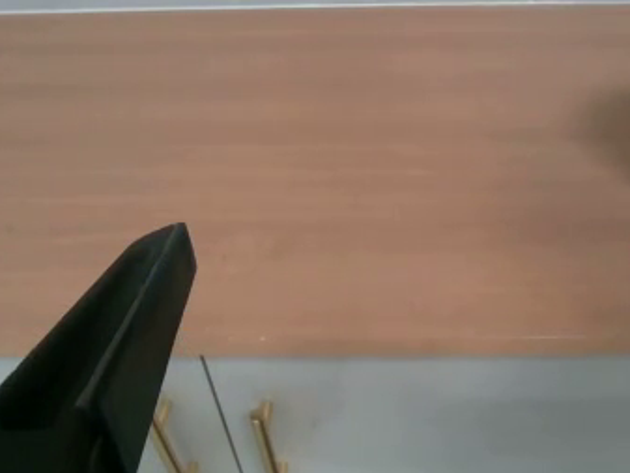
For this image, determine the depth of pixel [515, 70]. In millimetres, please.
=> The camera is 714 millimetres from pixel [515, 70].
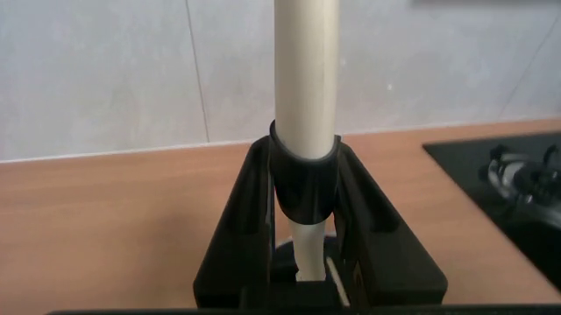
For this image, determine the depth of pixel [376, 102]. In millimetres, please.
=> The camera is 571 millimetres from pixel [376, 102].
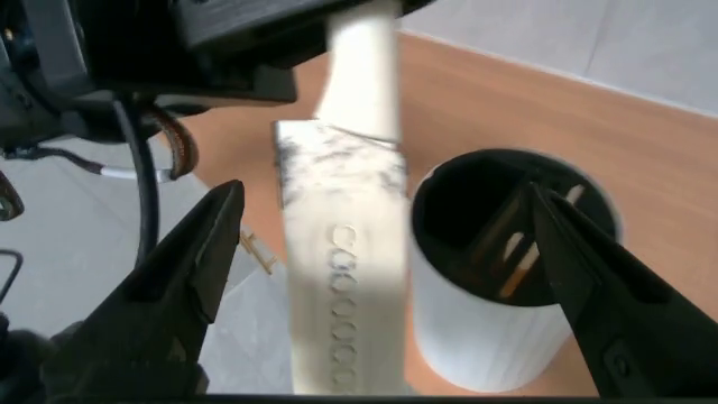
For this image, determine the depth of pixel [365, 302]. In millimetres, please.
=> The camera is 113 millimetres from pixel [365, 302].
